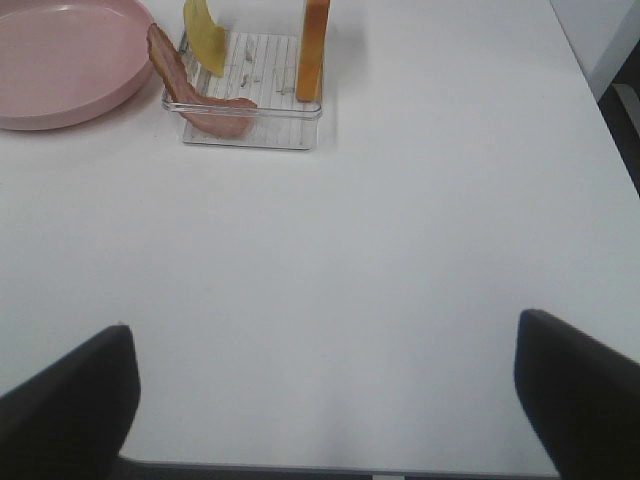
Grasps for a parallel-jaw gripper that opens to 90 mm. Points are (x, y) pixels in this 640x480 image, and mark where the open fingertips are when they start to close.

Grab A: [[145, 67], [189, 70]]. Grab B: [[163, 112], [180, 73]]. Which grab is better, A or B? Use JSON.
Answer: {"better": "A", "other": "slips"}

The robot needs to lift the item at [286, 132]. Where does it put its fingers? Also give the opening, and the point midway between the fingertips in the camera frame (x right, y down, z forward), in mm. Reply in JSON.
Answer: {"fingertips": [[130, 62], [220, 73]], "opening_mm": 75, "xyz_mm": [-120, -128, 419]}

